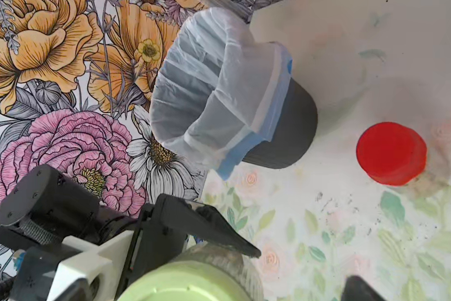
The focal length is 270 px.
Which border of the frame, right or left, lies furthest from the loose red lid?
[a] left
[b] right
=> [a]
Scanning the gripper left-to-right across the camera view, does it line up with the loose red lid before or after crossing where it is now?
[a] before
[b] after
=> [b]
